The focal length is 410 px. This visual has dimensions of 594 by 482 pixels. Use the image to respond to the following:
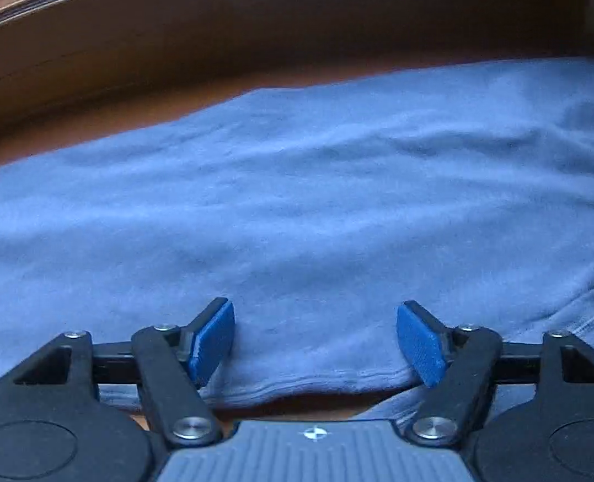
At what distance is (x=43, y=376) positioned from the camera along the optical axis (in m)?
0.075

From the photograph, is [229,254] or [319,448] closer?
[319,448]

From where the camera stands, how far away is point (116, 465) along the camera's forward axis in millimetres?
48

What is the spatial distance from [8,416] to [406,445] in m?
0.066

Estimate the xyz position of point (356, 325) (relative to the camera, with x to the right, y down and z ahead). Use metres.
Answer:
(0.021, 0.030, 0.143)

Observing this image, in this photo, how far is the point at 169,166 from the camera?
0.188m

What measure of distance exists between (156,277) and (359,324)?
0.260 feet

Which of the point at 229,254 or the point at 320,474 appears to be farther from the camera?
the point at 229,254

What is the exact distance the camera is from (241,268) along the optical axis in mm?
154

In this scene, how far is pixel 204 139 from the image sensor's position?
0.651 ft

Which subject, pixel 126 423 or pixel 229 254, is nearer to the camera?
pixel 126 423

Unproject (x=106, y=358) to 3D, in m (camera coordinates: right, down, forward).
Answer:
(-0.045, 0.028, 0.086)

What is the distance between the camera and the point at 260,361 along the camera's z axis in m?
0.138

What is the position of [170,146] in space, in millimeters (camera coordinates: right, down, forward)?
(-65, -47, 198)

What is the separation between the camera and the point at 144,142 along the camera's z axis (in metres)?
0.198

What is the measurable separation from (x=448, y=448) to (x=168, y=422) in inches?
1.74

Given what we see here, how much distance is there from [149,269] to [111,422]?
0.336 feet

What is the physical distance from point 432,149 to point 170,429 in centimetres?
17.3

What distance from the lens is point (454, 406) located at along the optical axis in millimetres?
63

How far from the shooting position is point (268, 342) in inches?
5.56
